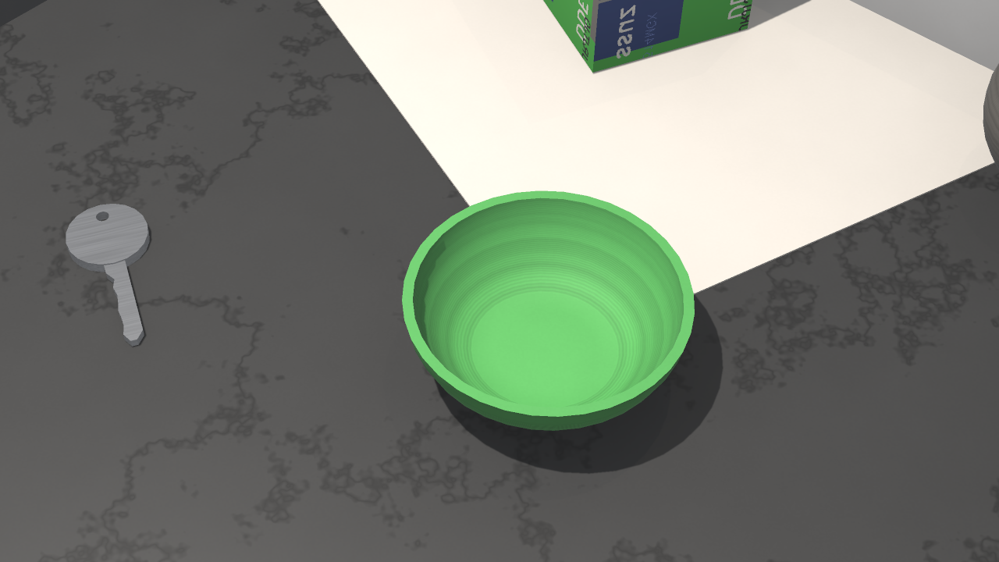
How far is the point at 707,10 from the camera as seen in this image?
55.2 cm

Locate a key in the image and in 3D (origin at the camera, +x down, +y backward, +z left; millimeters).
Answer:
[111,254], at (-8, -491, 118)

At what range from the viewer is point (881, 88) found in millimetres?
550

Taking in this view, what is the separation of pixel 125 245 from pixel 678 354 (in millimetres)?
175

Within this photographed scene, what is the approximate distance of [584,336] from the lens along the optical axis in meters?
0.472

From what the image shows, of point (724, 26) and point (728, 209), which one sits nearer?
point (728, 209)

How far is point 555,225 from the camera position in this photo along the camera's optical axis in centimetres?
48.1

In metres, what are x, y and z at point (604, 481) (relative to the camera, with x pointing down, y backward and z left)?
(0.055, -0.446, -0.029)

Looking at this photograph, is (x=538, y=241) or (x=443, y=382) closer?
(x=443, y=382)

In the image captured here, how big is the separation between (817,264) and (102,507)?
0.226 m

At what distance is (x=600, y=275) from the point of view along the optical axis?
0.481 meters

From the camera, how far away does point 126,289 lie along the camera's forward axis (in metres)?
0.483

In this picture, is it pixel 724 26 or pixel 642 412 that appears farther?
pixel 724 26

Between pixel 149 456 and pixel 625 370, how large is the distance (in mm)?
137

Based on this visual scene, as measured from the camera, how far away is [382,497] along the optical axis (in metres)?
0.441

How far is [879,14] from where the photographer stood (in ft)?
1.885

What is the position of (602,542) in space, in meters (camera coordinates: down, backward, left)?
(0.070, -0.433, -0.028)

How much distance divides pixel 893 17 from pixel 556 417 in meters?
0.232
